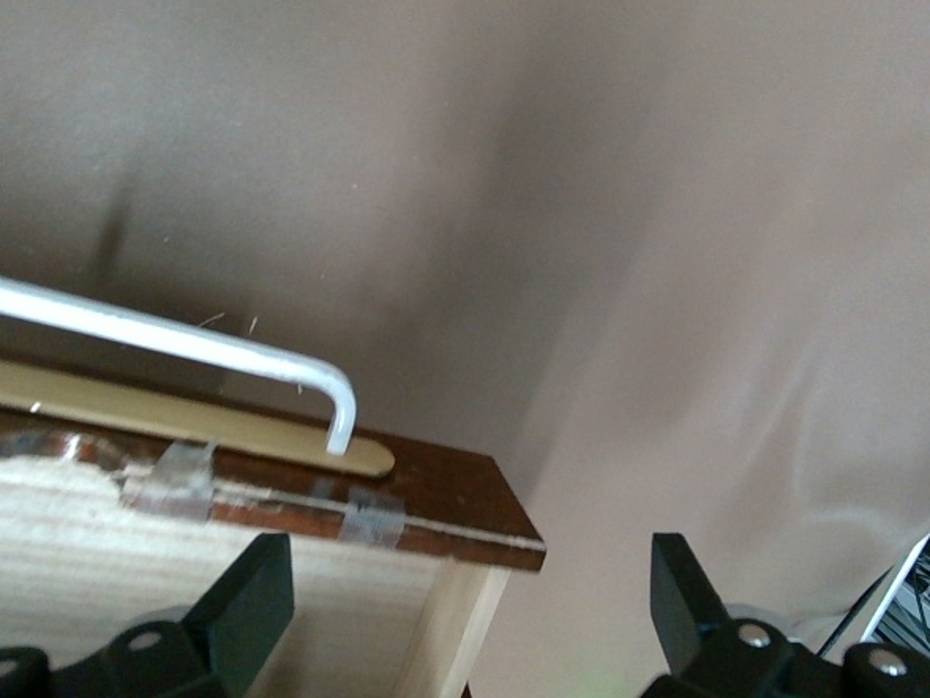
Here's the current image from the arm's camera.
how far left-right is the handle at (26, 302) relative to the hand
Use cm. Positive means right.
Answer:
-14.8
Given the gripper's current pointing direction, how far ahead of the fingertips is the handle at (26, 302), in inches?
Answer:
1.6
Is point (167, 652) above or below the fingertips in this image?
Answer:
below
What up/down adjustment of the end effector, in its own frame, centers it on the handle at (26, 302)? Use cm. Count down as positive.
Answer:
-6.7
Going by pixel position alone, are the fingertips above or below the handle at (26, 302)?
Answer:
below
